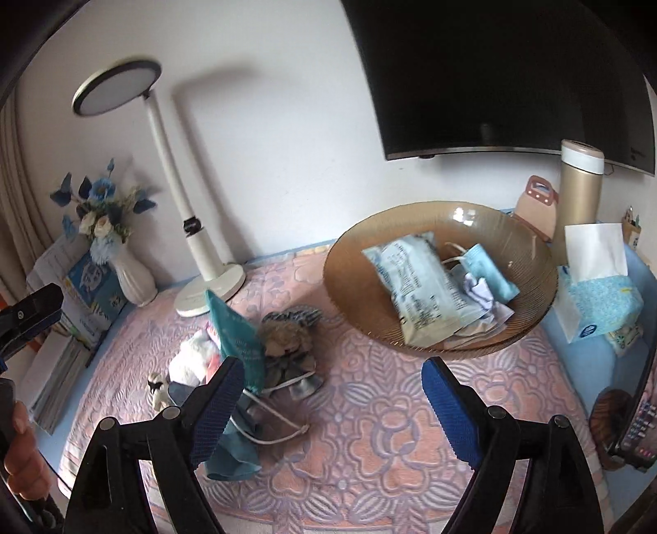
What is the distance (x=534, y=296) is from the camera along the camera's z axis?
0.674 ft

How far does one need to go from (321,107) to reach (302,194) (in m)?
0.17

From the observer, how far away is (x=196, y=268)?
0.55 metres

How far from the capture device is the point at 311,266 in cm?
41.8

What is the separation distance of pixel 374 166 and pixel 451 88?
206mm

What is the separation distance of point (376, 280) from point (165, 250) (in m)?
0.50

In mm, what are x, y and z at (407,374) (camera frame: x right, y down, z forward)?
(75, 81, 232)

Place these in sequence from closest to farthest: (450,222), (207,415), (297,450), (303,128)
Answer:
(207,415) < (297,450) < (450,222) < (303,128)

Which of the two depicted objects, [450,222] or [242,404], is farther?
[450,222]

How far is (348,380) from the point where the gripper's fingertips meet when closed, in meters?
0.13

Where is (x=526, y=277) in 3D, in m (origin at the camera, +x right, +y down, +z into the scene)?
(0.226, -0.016, 0.230)

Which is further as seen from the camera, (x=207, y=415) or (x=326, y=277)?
(x=326, y=277)

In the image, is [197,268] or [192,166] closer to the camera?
[192,166]

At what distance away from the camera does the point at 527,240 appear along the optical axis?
9.34 inches

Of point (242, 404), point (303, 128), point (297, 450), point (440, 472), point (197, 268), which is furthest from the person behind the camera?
point (197, 268)

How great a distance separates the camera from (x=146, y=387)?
0.969ft

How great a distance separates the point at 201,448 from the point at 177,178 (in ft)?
1.51

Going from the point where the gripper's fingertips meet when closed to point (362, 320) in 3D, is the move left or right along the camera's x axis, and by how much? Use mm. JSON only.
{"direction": "right", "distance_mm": 29}

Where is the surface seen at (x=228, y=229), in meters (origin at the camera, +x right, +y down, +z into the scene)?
(-0.215, -0.130, 0.490)

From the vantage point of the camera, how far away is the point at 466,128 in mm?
270

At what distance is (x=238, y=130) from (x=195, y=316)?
34.3 cm

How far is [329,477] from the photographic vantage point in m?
0.17

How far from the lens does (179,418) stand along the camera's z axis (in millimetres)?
63

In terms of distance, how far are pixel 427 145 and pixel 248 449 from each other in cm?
41.4

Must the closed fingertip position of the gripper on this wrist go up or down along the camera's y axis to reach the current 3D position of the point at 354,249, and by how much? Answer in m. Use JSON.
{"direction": "up", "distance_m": 0.092}

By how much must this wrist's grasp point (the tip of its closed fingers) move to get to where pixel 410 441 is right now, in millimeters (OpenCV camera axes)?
(66, 90, 51)

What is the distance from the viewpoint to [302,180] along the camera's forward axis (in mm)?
432
